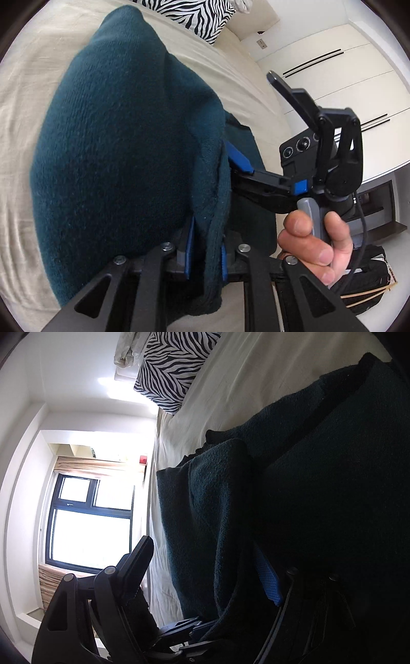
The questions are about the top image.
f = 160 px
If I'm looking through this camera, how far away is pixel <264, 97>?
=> 59.8 centimetres
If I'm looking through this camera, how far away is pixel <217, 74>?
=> 32.7 centimetres
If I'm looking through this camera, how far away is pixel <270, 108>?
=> 61.1 centimetres
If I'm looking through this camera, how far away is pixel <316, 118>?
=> 8.6 centimetres
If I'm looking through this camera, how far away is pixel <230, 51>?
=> 55.5 centimetres
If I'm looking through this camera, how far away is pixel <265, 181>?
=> 14.9 centimetres
